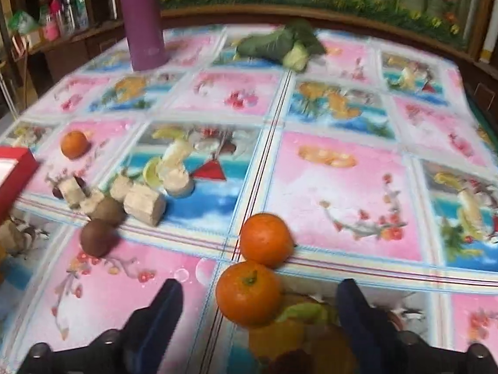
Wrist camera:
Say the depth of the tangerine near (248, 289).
Close to 131 mm.
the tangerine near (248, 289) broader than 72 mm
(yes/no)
No
